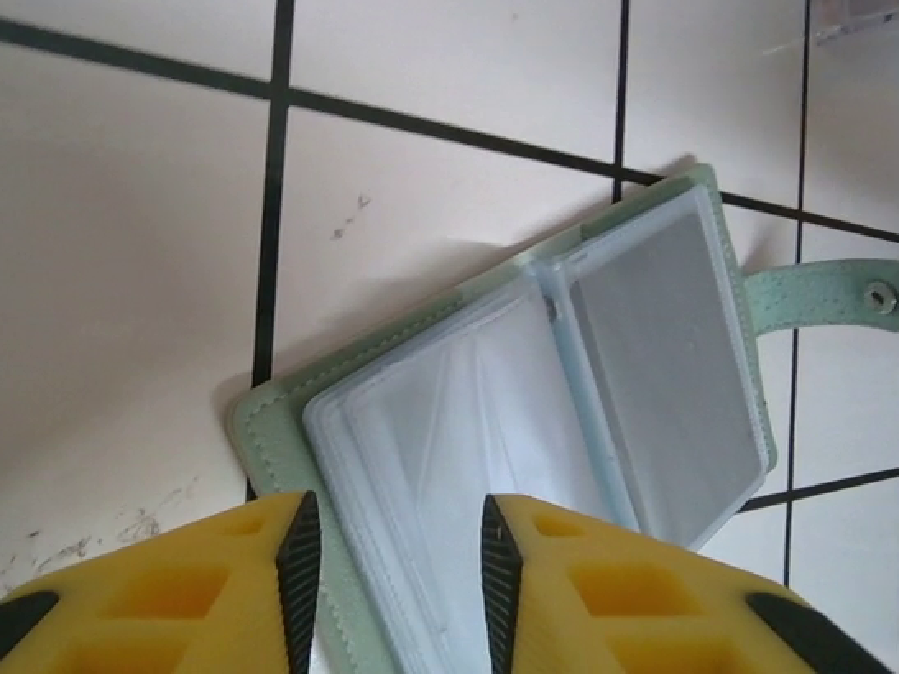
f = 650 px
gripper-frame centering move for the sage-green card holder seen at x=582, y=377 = 1.9 in to the right / 0.9 in down
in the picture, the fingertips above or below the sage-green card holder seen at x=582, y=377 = below
